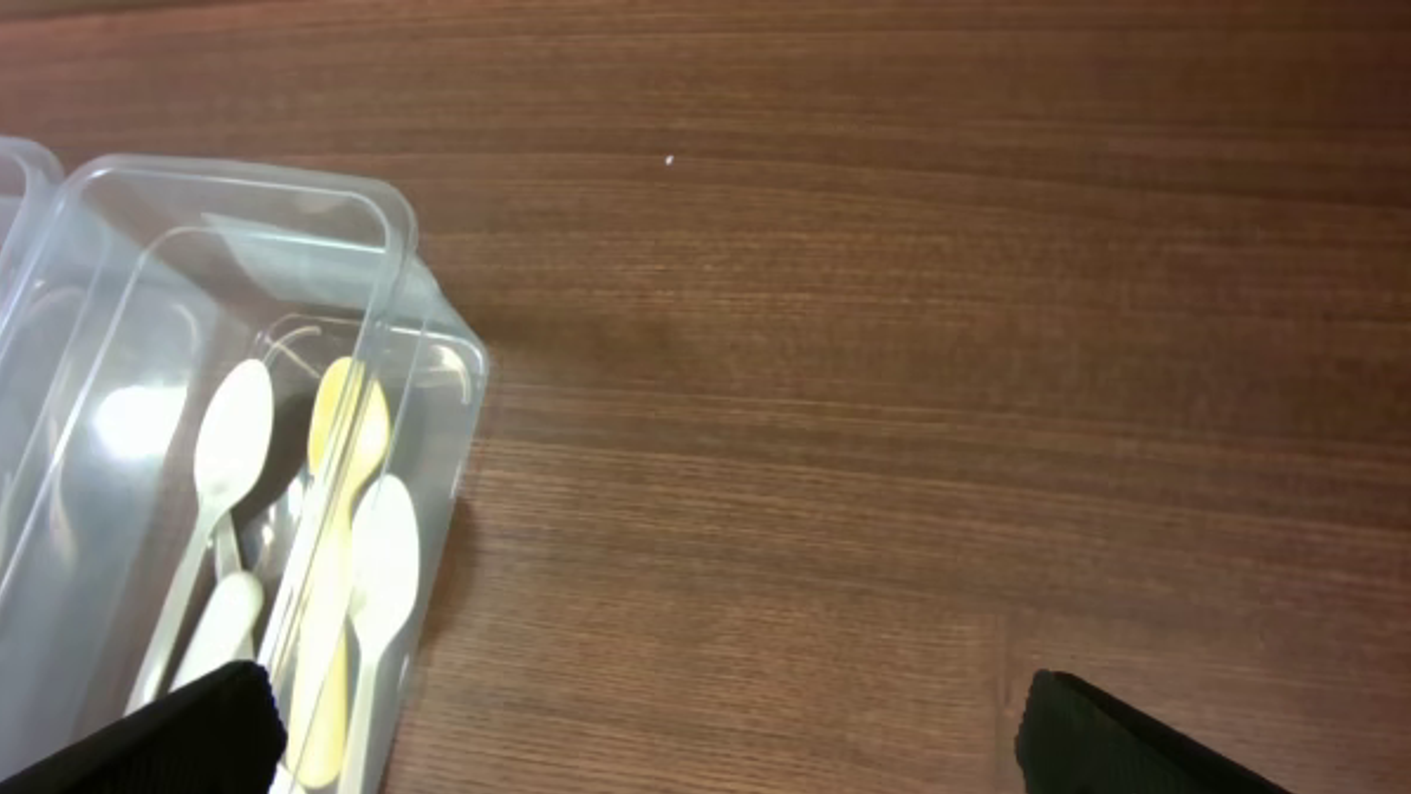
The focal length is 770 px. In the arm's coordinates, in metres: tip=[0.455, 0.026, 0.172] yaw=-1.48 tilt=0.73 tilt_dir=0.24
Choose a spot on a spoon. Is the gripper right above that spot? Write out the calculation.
Spoon: at (237, 421)
Going straight down, the gripper lands at: (719, 674)
Error right in the picture ~ -0.189 m
Error up in the picture ~ 0.094 m
Picture right, in the arm's axes = (cos(yaw), sin(yaw)) = (cos(-1.48), sin(-1.48)) = (0.091, -0.996)
Picture up, in the arm's axes = (-sin(yaw), cos(yaw)) = (0.996, 0.091)
Move = error right * picture right + error up * picture up = -0.189 * (0.091, -0.996) + 0.094 * (0.996, 0.091) = (0.076, 0.197) m
Goal = tip + move = (0.455, 0.026) + (0.076, 0.197) = (0.531, 0.223) m
Distance to move = sqrt(0.076**2 + 0.197**2) = 0.211 m
Lined up (within 0.02 m)? 0.211 >= 0.02, so no
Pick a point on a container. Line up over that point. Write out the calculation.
Container: at (185, 268)
Going straight down, the gripper lands at: (719, 674)
Error right in the picture ~ -0.200 m
Error up in the picture ~ 0.148 m
Picture right, in the arm's axes = (cos(yaw), sin(yaw)) = (cos(-1.48), sin(-1.48)) = (0.091, -0.996)
Picture up, in the arm's axes = (-sin(yaw), cos(yaw)) = (0.996, 0.091)
Move = error right * picture right + error up * picture up = -0.200 * (0.091, -0.996) + 0.148 * (0.996, 0.091) = (0.129, 0.213) m
Goal = tip + move = (0.455, 0.026) + (0.129, 0.213) = (0.584, 0.239) m
Distance to move = sqrt(0.129**2 + 0.213**2) = 0.249 m
Lined up before the move (within 0.02 m)? 0.249 >= 0.02, so no
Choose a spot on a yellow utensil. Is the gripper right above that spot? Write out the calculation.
Yellow utensil: at (320, 681)
Going straight down, the gripper lands at: (719, 674)
Error right in the picture ~ -0.143 m
Error up in the picture ~ -0.004 m
Picture right, in the arm's axes = (cos(yaw), sin(yaw)) = (cos(-1.48), sin(-1.48)) = (0.091, -0.996)
Picture up, in the arm's axes = (-sin(yaw), cos(yaw)) = (0.996, 0.091)
Move = error right * picture right + error up * picture up = -0.143 * (0.091, -0.996) + (-0.004) * (0.996, 0.091) = (-0.017, 0.142) m
Goal = tip + move = (0.455, 0.026) + (-0.017, 0.142) = (0.438, 0.168) m
Distance to move = sqrt((-0.017)**2 + 0.142**2) = 0.143 m
Lined up (within 0.02 m)? 0.143 >= 0.02, so no
